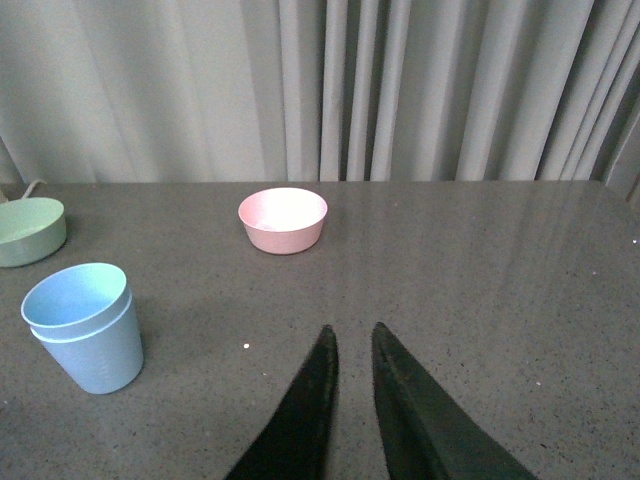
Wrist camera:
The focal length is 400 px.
the spot at (610, 84) depth estimate: 60 cm.
more distant of the spot at (197, 401) / the spot at (166, 115): The spot at (166, 115).
straight-line distance the spot at (610, 84) to the spot at (65, 190): 91 cm.
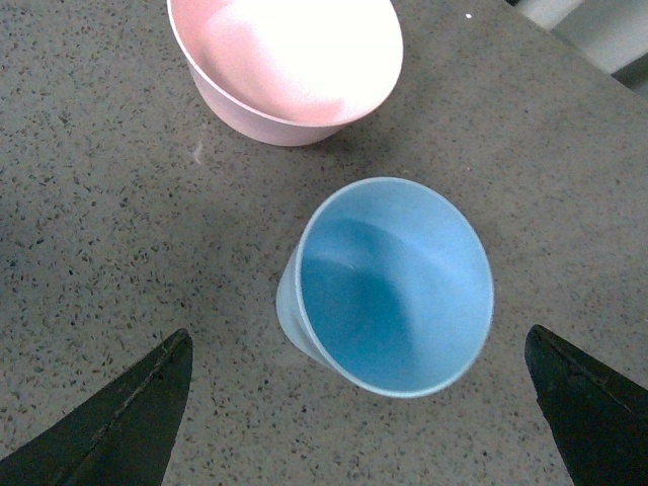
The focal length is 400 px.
the spot at (325, 67) depth estimate: 25 cm.
more distant of the spot at (360, 16) / the spot at (528, 242): The spot at (528, 242).
straight-line distance the spot at (359, 327) to the spot at (360, 16): 18 cm.
